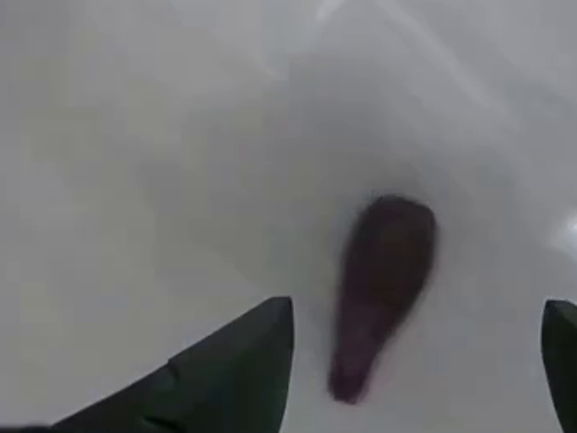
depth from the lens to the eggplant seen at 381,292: 134 mm
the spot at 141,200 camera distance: 152 mm
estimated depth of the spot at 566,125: 141 mm
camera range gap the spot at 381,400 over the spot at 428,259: 23 mm
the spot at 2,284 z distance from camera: 158 mm
